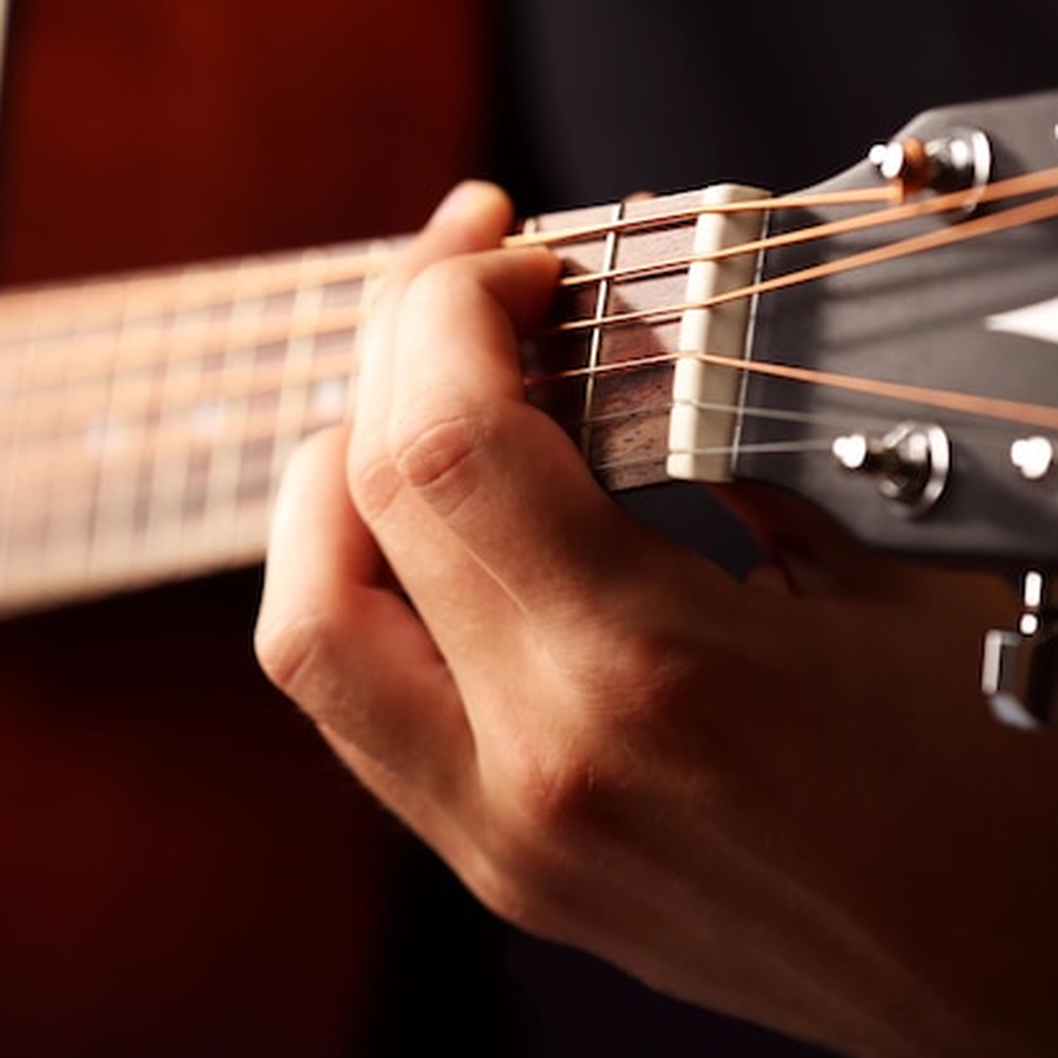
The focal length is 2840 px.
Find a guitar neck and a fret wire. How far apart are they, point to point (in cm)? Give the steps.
Guitar neck: pixel (123, 432), depth: about 53.9 cm
Fret wire: pixel (120, 445), depth: about 53.9 cm
Gap across the image: about 0.2 cm
Depth gap = 53.9 - 53.9 = 0.0 cm
Total distance = sqrt(gap across the image^2 + depth gap^2) = sqrt(0.2^2 + 0.0^2) = 0.2 cm
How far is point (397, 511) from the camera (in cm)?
40.7
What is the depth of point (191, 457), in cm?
51.1
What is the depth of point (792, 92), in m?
0.563
